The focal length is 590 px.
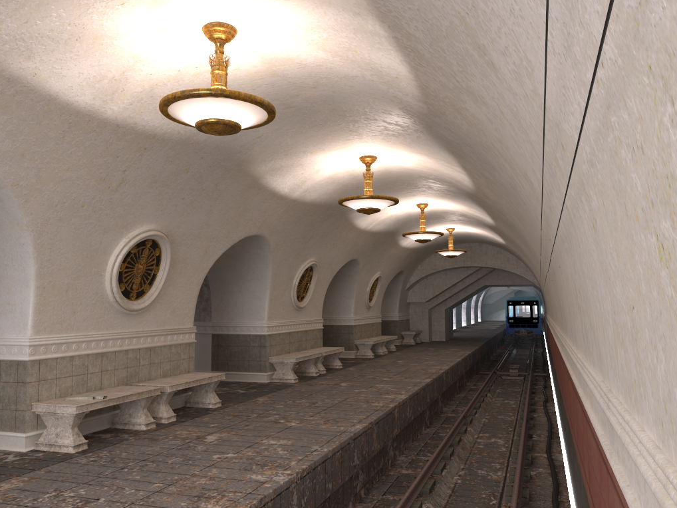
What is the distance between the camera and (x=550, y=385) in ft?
61.8

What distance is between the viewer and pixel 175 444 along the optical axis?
6675 millimetres

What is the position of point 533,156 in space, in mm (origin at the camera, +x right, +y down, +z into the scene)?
(1066, -534, 3232)

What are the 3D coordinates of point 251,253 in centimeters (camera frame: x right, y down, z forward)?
(-173, -1, 1174)

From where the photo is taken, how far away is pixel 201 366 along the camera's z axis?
41.2 feet

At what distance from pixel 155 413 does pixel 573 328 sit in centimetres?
576

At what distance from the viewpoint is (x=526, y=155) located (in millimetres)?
3579

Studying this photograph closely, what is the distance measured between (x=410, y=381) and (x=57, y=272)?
7.45 m

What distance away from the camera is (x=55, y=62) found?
5088 mm

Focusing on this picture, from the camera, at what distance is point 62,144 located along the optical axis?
235 inches

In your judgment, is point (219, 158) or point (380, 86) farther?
point (219, 158)

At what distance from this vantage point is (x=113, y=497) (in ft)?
15.9

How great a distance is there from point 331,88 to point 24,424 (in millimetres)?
4985

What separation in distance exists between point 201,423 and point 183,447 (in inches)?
51.3

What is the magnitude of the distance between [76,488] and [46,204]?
116 inches

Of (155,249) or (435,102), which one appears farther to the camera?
(155,249)

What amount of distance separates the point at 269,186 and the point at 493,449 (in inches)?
253

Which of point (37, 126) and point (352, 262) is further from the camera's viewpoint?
point (352, 262)

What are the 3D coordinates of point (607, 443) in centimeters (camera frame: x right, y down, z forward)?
(106, 75, 232)

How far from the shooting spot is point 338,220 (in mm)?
13237

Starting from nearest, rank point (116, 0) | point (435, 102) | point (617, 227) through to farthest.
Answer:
point (617, 227) → point (116, 0) → point (435, 102)

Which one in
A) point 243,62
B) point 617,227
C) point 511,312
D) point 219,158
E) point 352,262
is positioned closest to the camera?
point 617,227

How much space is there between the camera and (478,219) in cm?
1539
